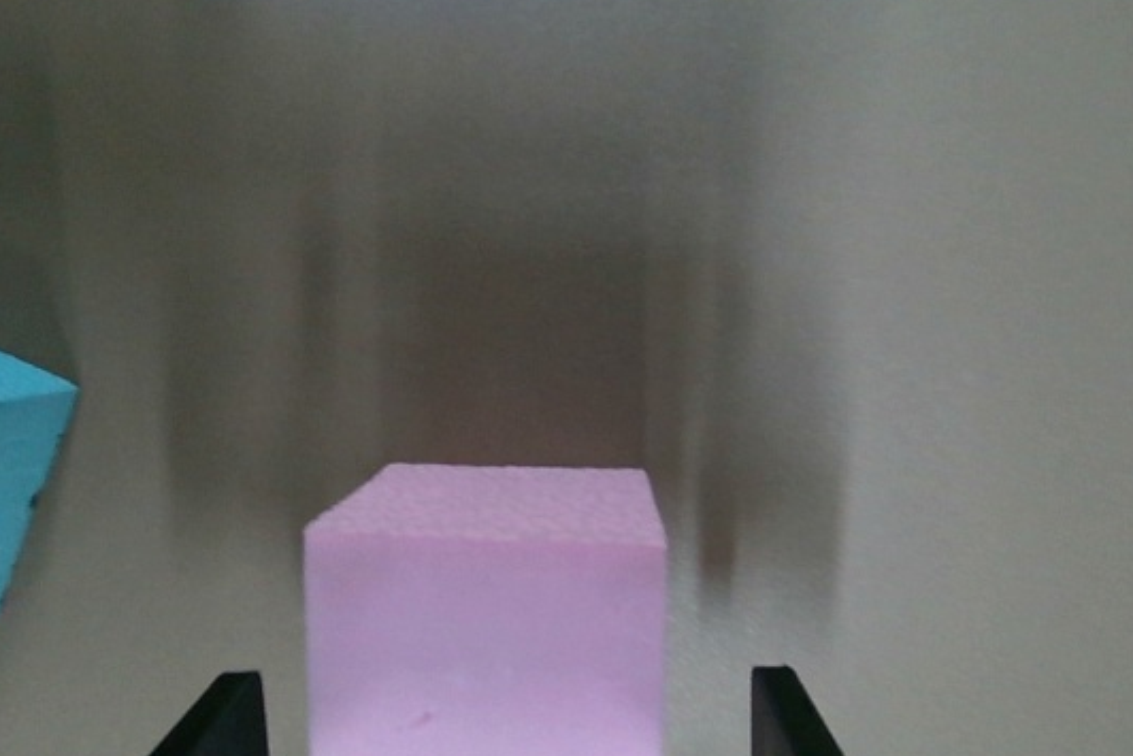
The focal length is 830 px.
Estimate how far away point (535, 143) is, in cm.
18.2
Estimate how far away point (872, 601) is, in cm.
18.7
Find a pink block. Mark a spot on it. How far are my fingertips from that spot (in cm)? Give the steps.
Where the fingertips would meet: pixel (510, 680), depth ≈ 16.4 cm
Pink block: pixel (486, 601), depth ≈ 13.1 cm
Forward = object depth − fingertip depth = 13.1 − 16.4 = -3.3 cm
Right of the fingertips ≈ -0.2 cm
Down from the fingertips ≈ -2.5 cm
Total distance = √(forward² + right² + down²) = √((-3.3)² + (-0.2)² + (-2.5)²) = 4.1 cm
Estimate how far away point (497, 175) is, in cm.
18.2
